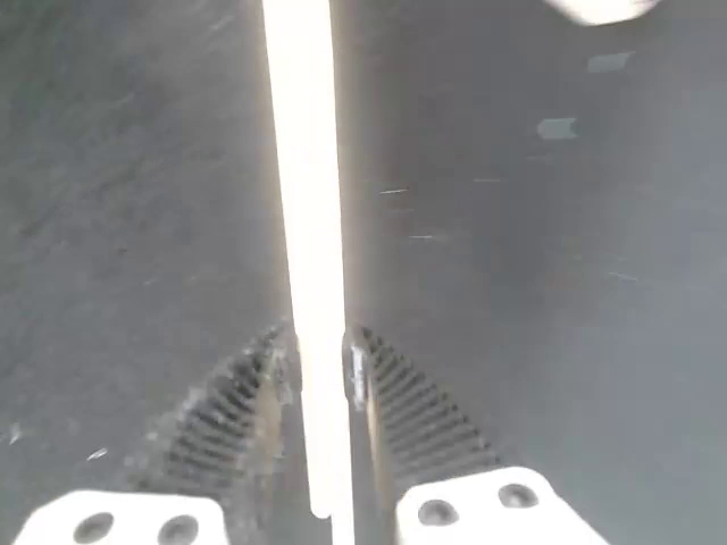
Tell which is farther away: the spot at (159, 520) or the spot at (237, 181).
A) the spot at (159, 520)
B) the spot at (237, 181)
B
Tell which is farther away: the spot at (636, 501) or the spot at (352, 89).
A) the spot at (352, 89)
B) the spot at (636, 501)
B
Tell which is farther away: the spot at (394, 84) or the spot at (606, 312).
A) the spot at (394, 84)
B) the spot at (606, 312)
B
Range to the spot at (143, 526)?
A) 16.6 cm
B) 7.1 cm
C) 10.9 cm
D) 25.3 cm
B
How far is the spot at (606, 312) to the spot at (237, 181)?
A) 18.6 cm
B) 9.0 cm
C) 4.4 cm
A
